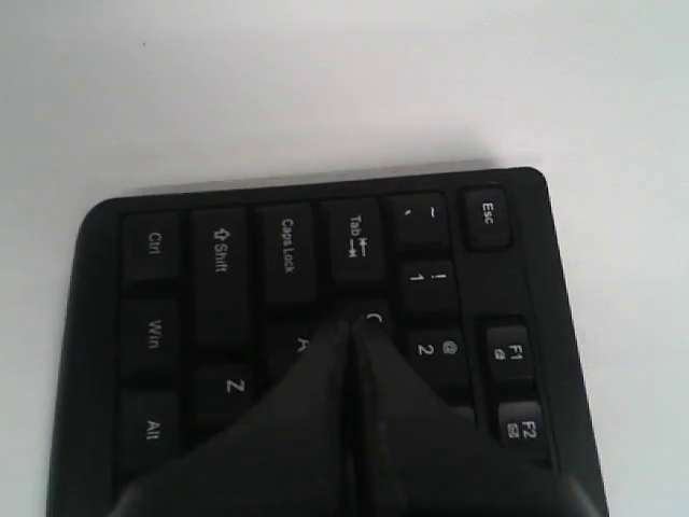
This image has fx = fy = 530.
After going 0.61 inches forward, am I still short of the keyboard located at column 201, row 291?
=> yep
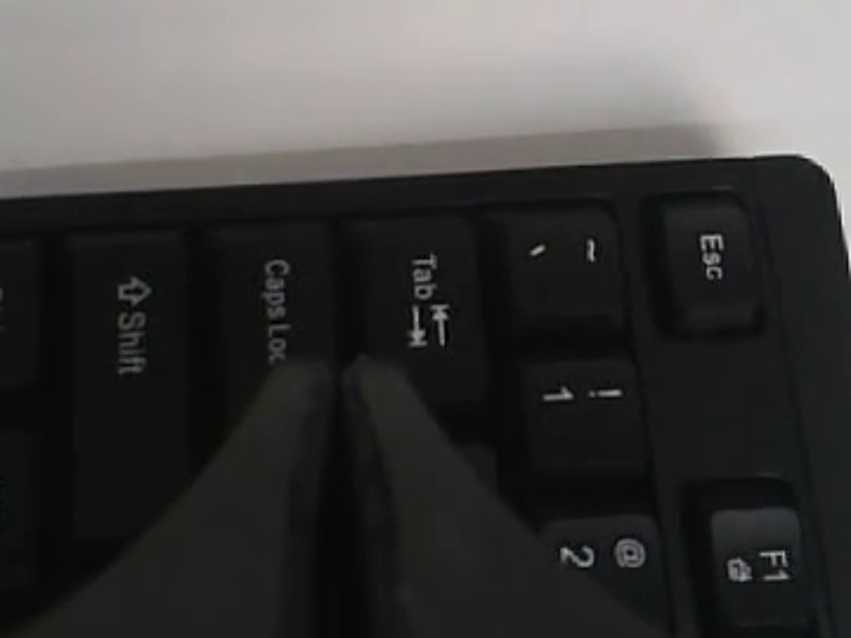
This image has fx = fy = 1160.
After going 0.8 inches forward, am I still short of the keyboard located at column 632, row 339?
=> yep
